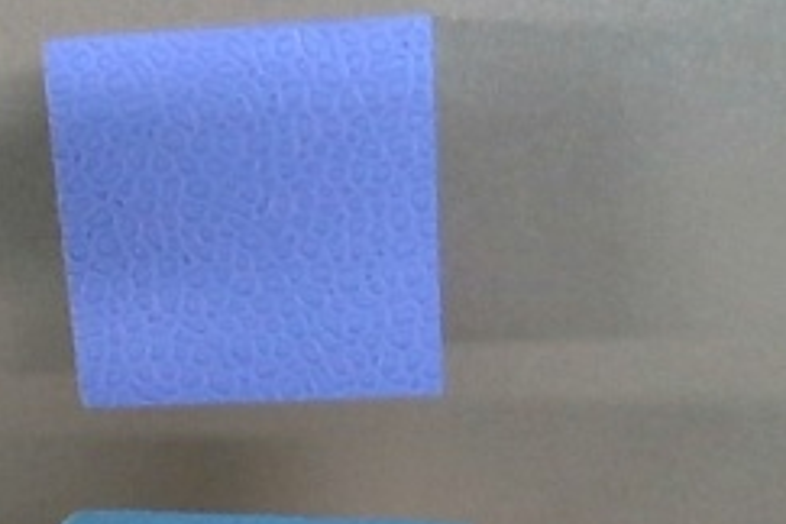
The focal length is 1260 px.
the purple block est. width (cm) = 5.8
